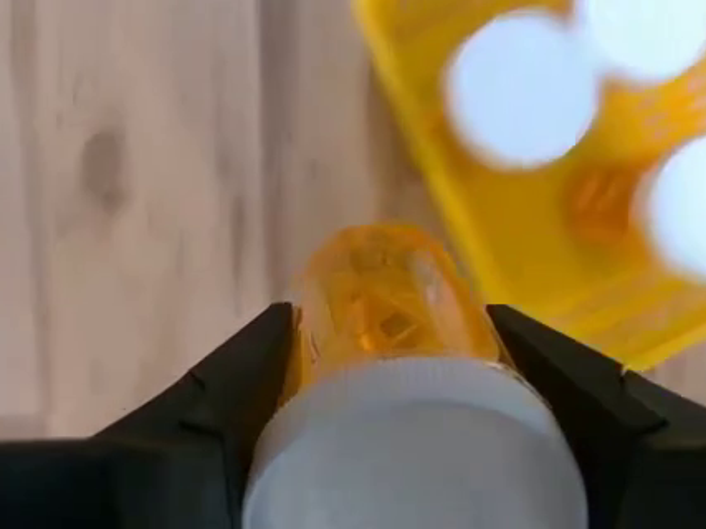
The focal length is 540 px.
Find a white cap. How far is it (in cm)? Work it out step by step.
Pixel: (523, 80)
Opposite edges: (467, 146), (574, 38)
Span in pixels = √((574 − 467)² + (146 − 38)²) = 152 px
True span ≈ 4.5 cm
Depth = focal length × true span / span in pixels = 540 × 4.5 / 152 = 16.0 cm
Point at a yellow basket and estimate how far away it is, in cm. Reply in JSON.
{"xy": [599, 295], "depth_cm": 22.5}
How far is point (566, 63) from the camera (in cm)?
15.7
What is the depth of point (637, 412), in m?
0.06
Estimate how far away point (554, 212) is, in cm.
22.9
